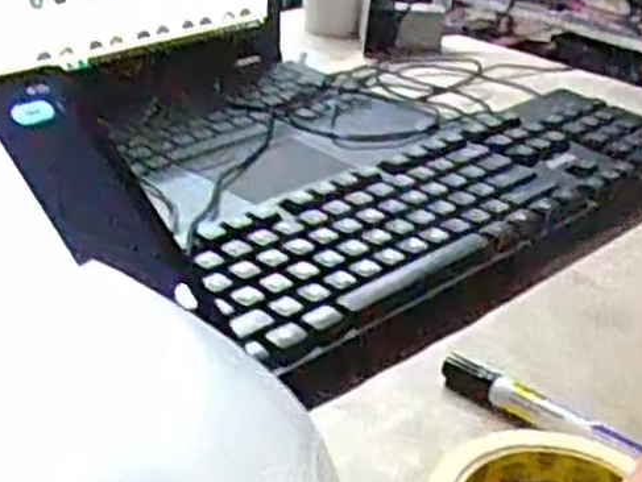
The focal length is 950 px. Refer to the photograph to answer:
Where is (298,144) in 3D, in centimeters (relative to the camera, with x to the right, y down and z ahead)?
(-1.6, -7.1, 69.9)

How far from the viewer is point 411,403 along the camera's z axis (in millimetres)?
450

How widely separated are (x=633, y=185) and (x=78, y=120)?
15.39 inches

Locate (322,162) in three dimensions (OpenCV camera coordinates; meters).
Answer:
(0.001, -0.056, 0.671)

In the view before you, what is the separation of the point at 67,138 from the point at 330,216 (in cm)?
19.2

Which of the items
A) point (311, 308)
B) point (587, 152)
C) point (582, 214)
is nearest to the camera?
point (311, 308)

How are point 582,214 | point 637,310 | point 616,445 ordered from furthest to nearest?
point 582,214 → point 637,310 → point 616,445

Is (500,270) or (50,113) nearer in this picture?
(50,113)

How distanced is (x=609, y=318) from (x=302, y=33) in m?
0.576

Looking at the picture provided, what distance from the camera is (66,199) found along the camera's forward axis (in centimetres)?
39.1

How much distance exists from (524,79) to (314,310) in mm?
459

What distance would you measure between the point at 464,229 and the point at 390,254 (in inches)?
2.27

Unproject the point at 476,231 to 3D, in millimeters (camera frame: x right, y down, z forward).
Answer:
(91, -6, 552)

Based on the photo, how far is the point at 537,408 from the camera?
429mm

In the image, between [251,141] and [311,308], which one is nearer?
[311,308]

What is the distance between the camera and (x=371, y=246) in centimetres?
53.0

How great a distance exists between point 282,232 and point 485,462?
202mm

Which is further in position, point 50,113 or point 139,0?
point 139,0

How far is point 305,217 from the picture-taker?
0.554 m

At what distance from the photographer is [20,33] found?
0.678 m

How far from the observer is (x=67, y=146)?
40.2 cm

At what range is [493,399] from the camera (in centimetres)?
44.4

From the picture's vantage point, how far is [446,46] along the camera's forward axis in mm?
949
